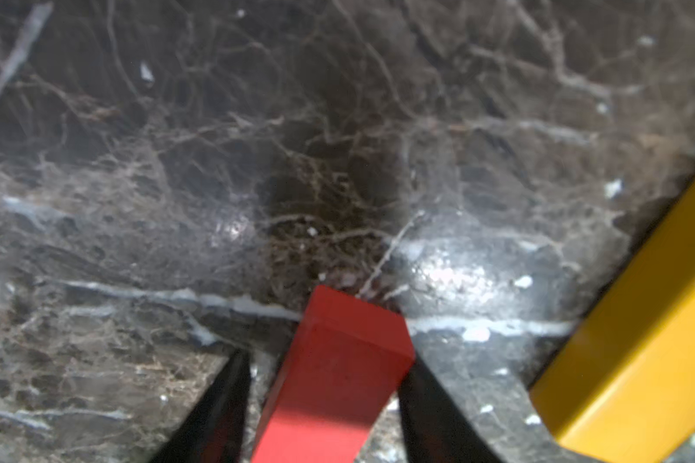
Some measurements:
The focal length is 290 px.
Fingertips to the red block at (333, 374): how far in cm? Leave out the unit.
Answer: 1.7
